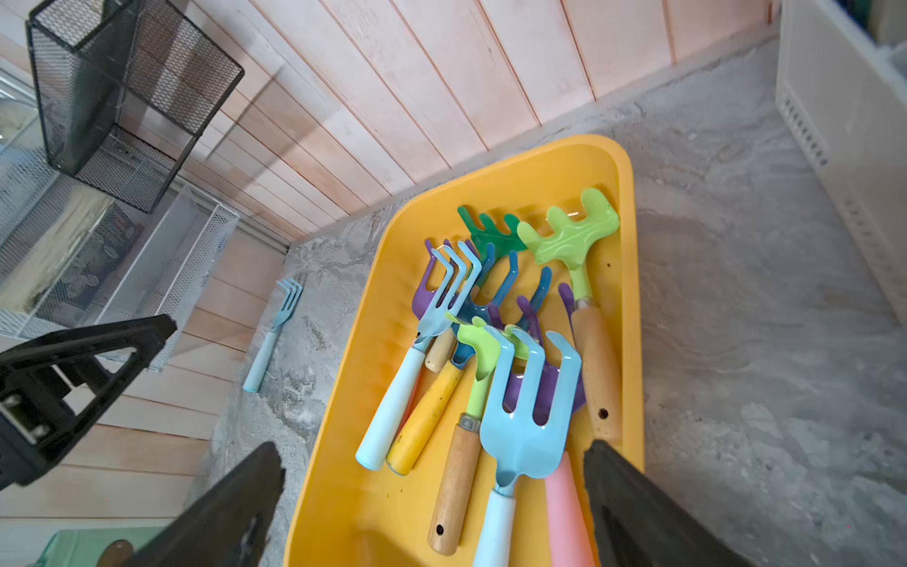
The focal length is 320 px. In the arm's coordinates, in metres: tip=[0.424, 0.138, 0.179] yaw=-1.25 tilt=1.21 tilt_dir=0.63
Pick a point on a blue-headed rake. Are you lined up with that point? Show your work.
Blue-headed rake: at (525, 431)
Going straight down, the gripper lands at: (604, 500)
Offset right in the picture ≈ -0.033 m
Offset up in the picture ≈ 0.035 m
Picture right, in the arm's axes = (cos(yaw), sin(yaw)) = (cos(-1.25), sin(-1.25)) = (0.315, -0.949)
Picture up, in the arm's axes = (-sin(yaw), cos(yaw)) = (0.949, 0.315)
Move = offset right × picture right + offset up × picture up = -0.033 × (0.315, -0.949) + 0.035 × (0.949, 0.315) = (0.023, 0.042) m
Goal = tip + move = (0.424, 0.138) + (0.023, 0.042) = (0.447, 0.180) m
Distance to move = √(0.023² + 0.042²) = 0.048 m
Lined up (within 0.02 m)? 0.048 ≥ 0.02, so no
